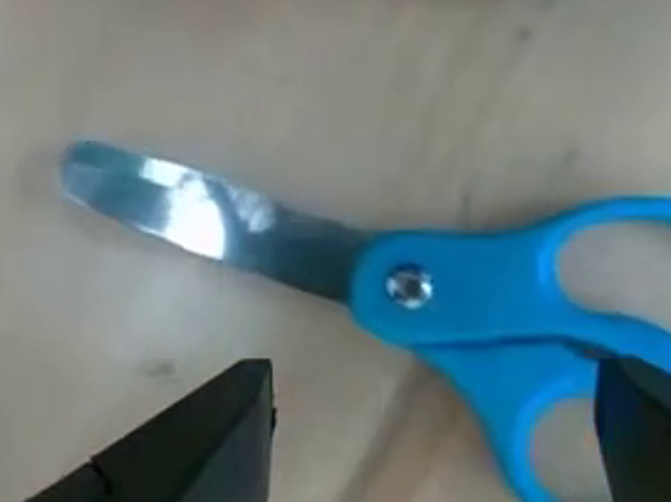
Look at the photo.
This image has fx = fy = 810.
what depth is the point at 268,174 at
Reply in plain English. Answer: The point at 268,174 is at a depth of 12.9 cm.
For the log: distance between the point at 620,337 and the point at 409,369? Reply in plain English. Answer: Straight-line distance, the point at 620,337 to the point at 409,369: 3.3 cm.
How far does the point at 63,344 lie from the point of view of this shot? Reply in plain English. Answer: From the viewpoint of this photo, the point at 63,344 is 12.6 cm away.
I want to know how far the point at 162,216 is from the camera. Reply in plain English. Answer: The point at 162,216 is at a depth of 12.7 cm.
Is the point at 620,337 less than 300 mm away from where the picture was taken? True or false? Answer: True.
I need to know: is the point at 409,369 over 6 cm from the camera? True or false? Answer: True.
